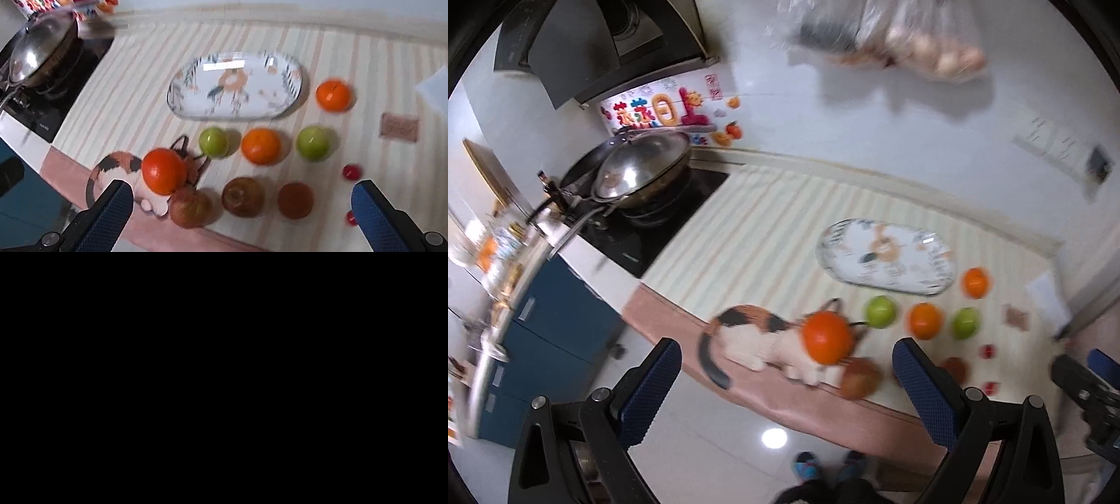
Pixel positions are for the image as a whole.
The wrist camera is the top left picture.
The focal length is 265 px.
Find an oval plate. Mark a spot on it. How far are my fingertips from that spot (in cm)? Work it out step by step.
Where the fingertips would meet: pixel (244, 179), depth ≈ 12.9 cm
Oval plate: pixel (287, 90), depth ≈ 49.3 cm
Ahead = object depth − fingertip depth = 49.3 − 12.9 = 36.4 cm
Right of the fingertips ≈ 8.4 cm
Down from the fingertips ≈ -6.7 cm
Straight-line distance = √(ahead² + right² + down²) = √(36.4² + 8.4² + (-6.7)²) = 38.0 cm
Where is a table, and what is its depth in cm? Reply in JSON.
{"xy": [372, 56], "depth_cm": 49.7}
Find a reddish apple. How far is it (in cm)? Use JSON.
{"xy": [190, 207], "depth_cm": 37.7}
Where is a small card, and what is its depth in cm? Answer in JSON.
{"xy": [400, 126], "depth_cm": 40.5}
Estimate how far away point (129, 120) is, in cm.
57.1
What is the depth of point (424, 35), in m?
0.47
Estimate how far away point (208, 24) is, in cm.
68.4
